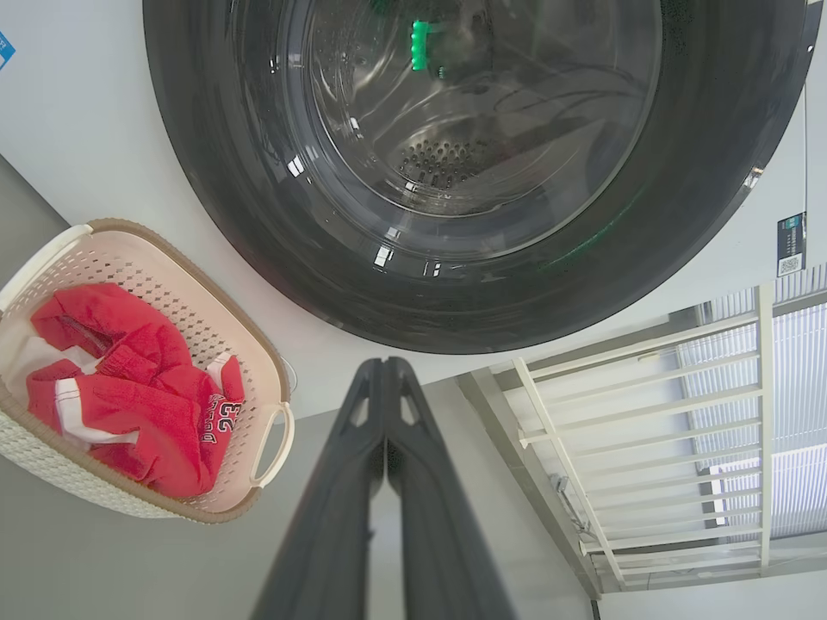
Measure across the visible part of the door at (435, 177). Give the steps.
Physical span ≈ 45.0 cm
Edge pixels: (187, 177), (761, 177)
Span in the image = 761 - 187 = 574 px
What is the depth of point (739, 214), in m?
0.355
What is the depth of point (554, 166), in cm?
36.2
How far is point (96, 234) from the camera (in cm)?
38.0
